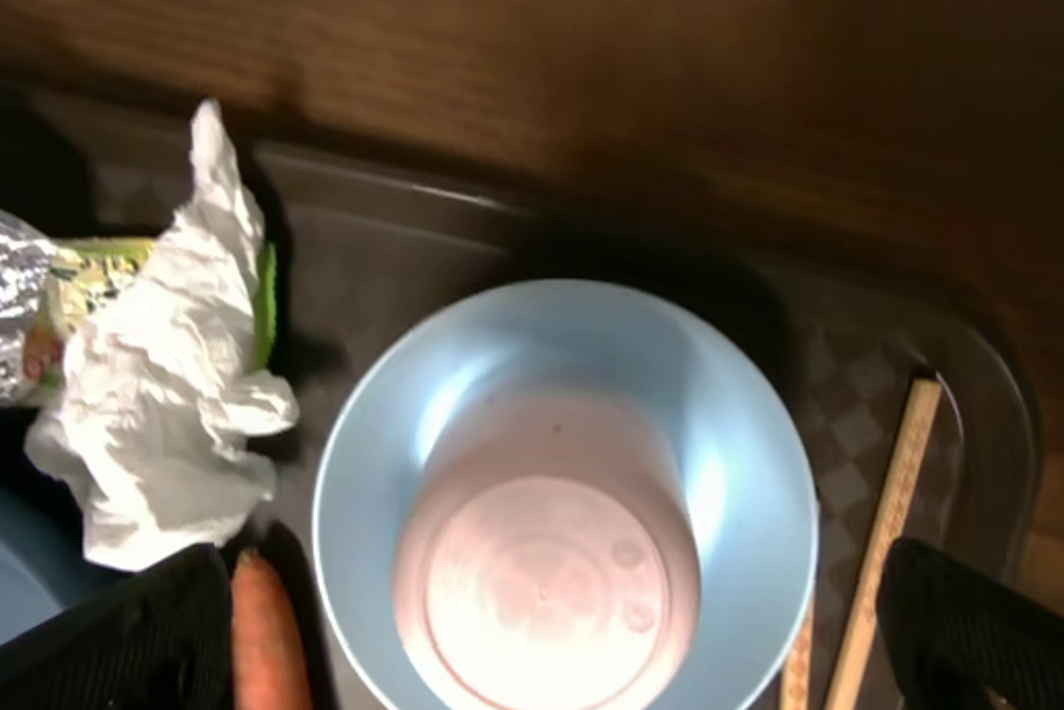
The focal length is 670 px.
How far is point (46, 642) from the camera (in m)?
0.066
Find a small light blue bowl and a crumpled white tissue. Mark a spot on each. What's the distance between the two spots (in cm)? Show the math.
Small light blue bowl: at (566, 378), depth ≈ 15.4 cm
Crumpled white tissue: at (153, 430), depth ≈ 17.9 cm
Offset across the image ≈ 11.1 cm
Depth offset = 17.9 - 15.4 = 2.5 cm
Straight-line distance = √(offset across the image² + depth offset²) = √(11.1² + 2.5²) = 11.4 cm
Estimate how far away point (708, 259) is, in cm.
20.3
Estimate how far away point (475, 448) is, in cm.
12.5
